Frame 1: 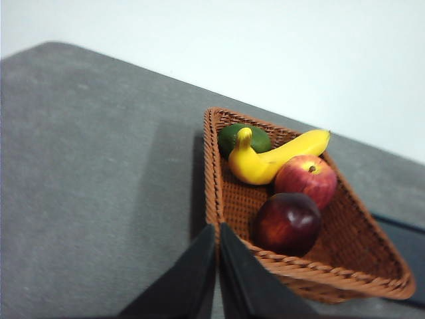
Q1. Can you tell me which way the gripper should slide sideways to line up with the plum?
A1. Right

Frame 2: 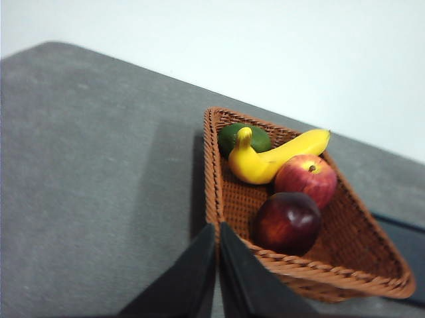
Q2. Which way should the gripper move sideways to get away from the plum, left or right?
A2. Left

